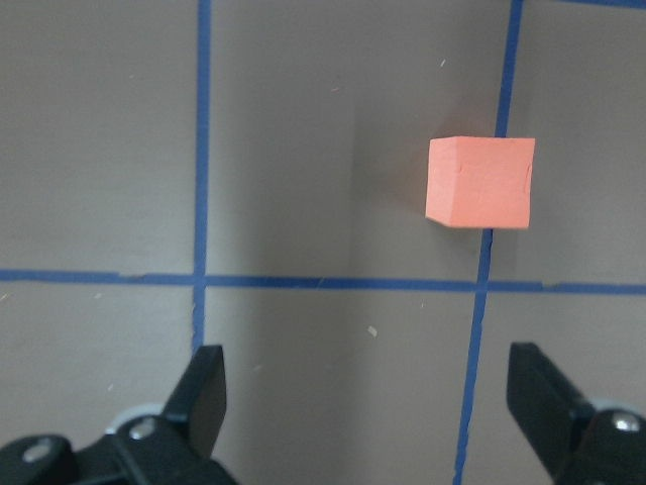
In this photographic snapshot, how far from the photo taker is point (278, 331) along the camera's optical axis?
390mm

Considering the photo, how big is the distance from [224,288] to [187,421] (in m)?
0.280

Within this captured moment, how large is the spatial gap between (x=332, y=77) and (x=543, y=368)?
0.999 feet

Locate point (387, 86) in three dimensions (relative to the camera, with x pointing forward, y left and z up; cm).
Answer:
(37.8, -5.0, 12.8)

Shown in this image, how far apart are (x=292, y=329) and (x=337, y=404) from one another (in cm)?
7.7

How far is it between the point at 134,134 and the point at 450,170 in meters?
0.240

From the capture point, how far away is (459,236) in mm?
396

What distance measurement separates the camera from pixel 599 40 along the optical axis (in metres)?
0.391

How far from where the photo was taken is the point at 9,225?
1.184 feet

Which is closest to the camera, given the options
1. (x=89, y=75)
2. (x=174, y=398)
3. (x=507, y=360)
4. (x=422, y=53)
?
(x=174, y=398)

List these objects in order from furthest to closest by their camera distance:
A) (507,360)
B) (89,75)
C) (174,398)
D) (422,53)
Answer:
(507,360), (422,53), (89,75), (174,398)

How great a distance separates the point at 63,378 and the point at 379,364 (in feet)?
0.852

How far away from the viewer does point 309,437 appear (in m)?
0.403

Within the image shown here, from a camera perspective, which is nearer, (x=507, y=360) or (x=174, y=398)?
(x=174, y=398)

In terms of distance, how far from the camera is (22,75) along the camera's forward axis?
1.146ft

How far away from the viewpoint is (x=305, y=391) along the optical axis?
39.8cm

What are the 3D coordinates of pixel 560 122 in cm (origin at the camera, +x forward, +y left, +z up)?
(39.5, -19.8, 10.3)

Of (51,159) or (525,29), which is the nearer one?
(51,159)

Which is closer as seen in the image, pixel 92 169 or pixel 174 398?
pixel 174 398

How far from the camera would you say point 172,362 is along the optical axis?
385 mm

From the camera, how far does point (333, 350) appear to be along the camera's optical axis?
1.299 feet

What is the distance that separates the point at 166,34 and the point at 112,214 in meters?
0.144

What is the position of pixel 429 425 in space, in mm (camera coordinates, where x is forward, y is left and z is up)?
(411, -91, -159)
